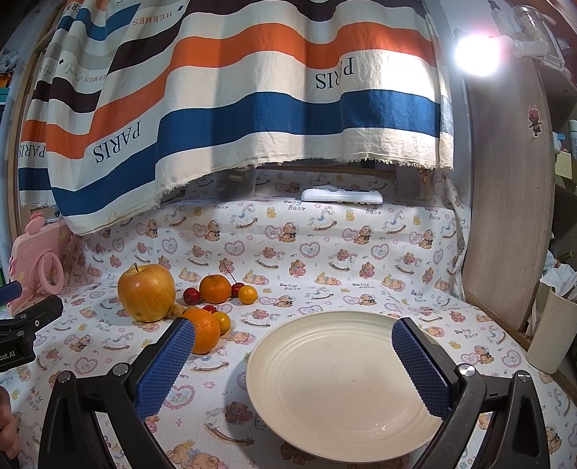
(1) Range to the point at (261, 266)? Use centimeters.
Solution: About 43.2 centimeters.
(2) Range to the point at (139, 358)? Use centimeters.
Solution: About 6.7 centimeters.
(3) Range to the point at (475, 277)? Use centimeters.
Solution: About 35.3 centimeters.
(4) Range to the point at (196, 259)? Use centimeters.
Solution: About 42.3 centimeters.
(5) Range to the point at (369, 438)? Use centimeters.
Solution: About 12.4 centimeters.
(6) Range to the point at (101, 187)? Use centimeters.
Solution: About 35.6 centimeters.
